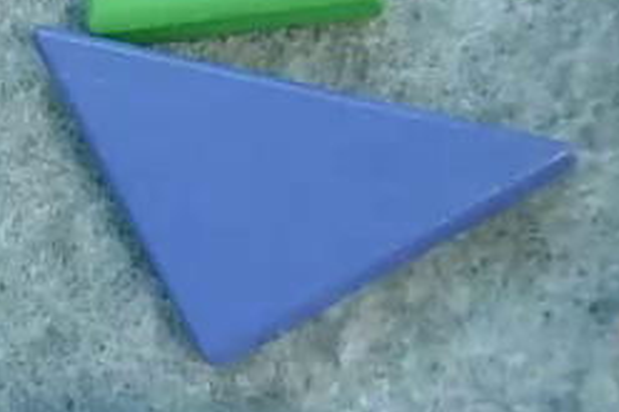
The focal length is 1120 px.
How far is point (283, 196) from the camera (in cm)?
12.7
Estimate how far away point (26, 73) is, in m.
0.143
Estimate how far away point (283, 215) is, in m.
0.127
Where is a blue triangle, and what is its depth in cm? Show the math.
Location: (273, 191)
Edge pixels: (248, 351), (306, 86)
Size in the image = √((306 − 248)² + (351 − 86)²) = 271 px
True size ≈ 3.1 cm
Depth = focal length × true size ÷ size in the image = 1120 × 3.1 ÷ 271 = 12.8 cm
